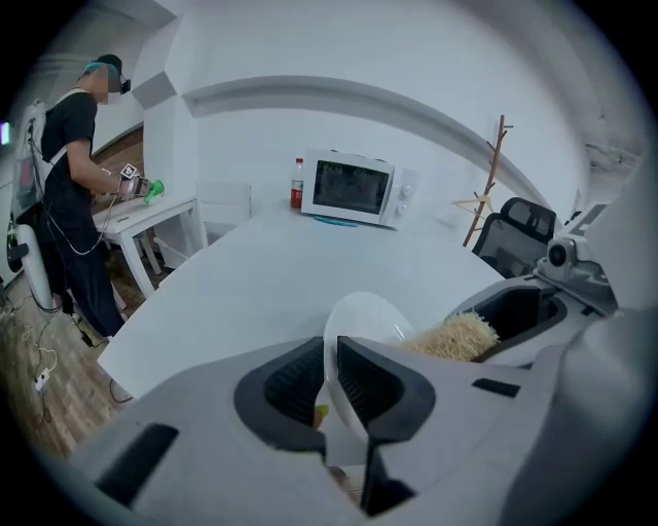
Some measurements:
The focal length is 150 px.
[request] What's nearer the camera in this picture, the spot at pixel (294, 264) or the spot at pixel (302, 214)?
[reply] the spot at pixel (294, 264)
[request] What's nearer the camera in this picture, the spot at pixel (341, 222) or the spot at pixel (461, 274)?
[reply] the spot at pixel (461, 274)
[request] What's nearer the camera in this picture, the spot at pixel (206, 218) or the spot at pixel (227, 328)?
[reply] the spot at pixel (227, 328)
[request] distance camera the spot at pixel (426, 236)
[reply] 644 mm
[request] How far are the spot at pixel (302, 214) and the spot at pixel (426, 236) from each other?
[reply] 565 mm
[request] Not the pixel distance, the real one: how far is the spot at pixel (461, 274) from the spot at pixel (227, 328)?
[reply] 554 mm
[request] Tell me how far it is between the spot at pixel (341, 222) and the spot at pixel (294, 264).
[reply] 344 mm
